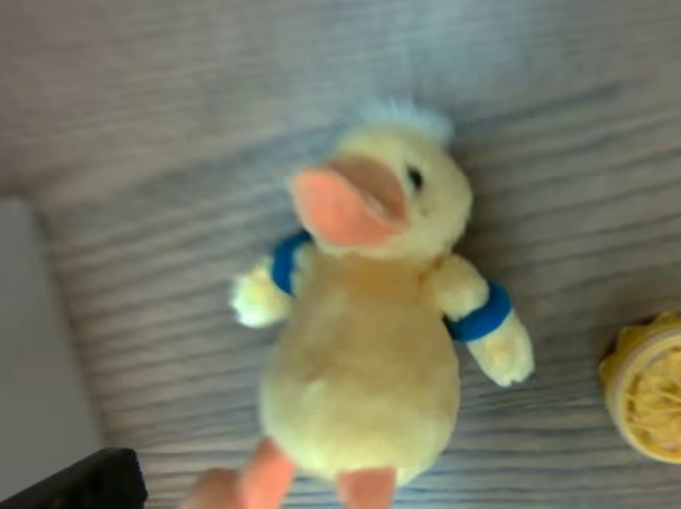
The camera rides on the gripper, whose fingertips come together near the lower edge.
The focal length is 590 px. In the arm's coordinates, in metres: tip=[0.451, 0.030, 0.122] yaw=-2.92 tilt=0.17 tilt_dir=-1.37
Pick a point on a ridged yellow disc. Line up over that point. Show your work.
Ridged yellow disc: at (680, 391)
Spot straight below the gripper: (413, 321)
Offset right in the image ≈ 0.093 m
Offset up in the image ≈ -0.034 m
Image right, in the arm's axes = (cos(yaw), sin(yaw)) = (cos(-2.92), sin(-2.92)) = (-0.976, -0.220)
Image up, in the arm's axes = (-sin(yaw), cos(yaw)) = (0.220, -0.976)
Move = offset right · image right + offset up · image up = 0.093 · (-0.976, -0.220) + (-0.034) · (0.220, -0.976) = (-0.098, 0.013) m
Goal = tip + move = (0.451, 0.030) + (-0.098, 0.013) = (0.353, 0.043) m
Length of the move = √((-0.098)² + 0.013²) = 0.099 m
Lined up before the move (within 0.02 m)? 0.099 ≥ 0.02, so no
